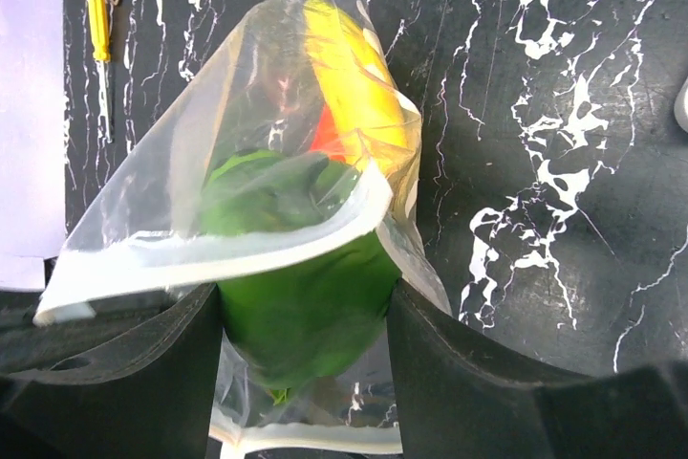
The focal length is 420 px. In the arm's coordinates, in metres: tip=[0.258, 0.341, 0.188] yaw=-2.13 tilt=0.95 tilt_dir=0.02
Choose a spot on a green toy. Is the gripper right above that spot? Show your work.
Green toy: at (311, 282)
Where the gripper would land: (307, 286)
Gap right in the image: about 0.017 m
Gap up in the image: about 0.008 m
Image right, in the arm's axes = (cos(yaw), sin(yaw)) = (cos(-2.13), sin(-2.13)) = (-0.531, -0.848)
Image up, in the arm's axes = (-sin(yaw), cos(yaw)) = (0.848, -0.531)
Move = gap right * image right + gap up * image up = 0.017 * (-0.531, -0.848) + 0.008 * (0.848, -0.531) = (-0.002, -0.019) m
New position = tip + move = (0.258, 0.341) + (-0.002, -0.019) = (0.256, 0.322) m
Length of the move = sqrt((-0.002)^2 + (-0.019)^2) = 0.019 m
Lined up (within 0.02 m)? 0.019 < 0.02, so yes
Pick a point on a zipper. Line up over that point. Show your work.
Zipper: at (222, 251)
Where the gripper would land: (307, 286)
Gap right in the image: about 0.000 m
Gap up in the image: about 0.019 m
Image right, in the arm's axes = (cos(yaw), sin(yaw)) = (cos(-2.13), sin(-2.13)) = (-0.531, -0.848)
Image up, in the arm's axes = (-sin(yaw), cos(yaw)) = (0.848, -0.531)
Move = gap right * image right + gap up * image up = 0.000 * (-0.531, -0.848) + 0.019 * (0.848, -0.531) = (0.016, -0.010) m
New position = tip + move = (0.258, 0.341) + (0.016, -0.010) = (0.274, 0.331) m
Length of the move = sqrt(0.016^2 + (-0.010)^2) = 0.019 m
Lined up before moving (within 0.02 m)? 0.019 < 0.02, so yes
